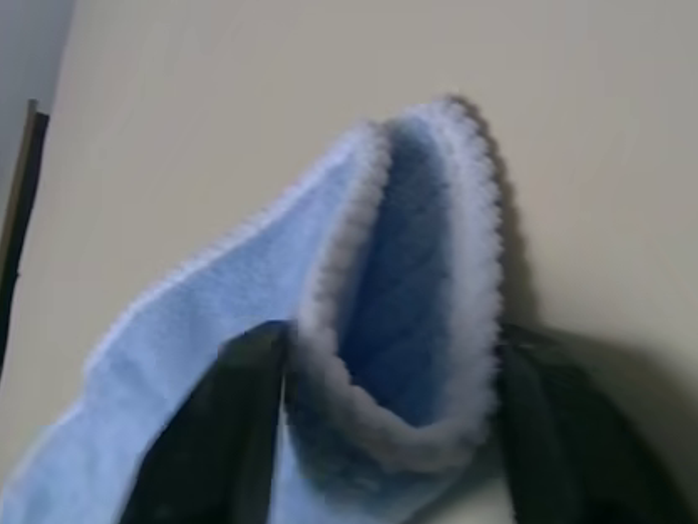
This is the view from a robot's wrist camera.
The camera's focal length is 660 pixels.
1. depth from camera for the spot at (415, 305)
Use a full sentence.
Relative to the camera, the spot at (415, 305) sits at a depth of 13.8 cm.
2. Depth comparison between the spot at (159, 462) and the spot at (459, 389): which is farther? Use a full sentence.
Between the spot at (159, 462) and the spot at (459, 389), the one lying at greater depth is the spot at (459, 389).
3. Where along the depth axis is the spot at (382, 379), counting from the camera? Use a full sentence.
The spot at (382, 379) has a depth from the camera of 13.8 cm.
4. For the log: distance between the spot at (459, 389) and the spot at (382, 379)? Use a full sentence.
The spot at (459, 389) and the spot at (382, 379) are 2.3 cm apart.
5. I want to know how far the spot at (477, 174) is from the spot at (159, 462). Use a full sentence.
The vector from the spot at (477, 174) to the spot at (159, 462) has a length of 9.0 cm.
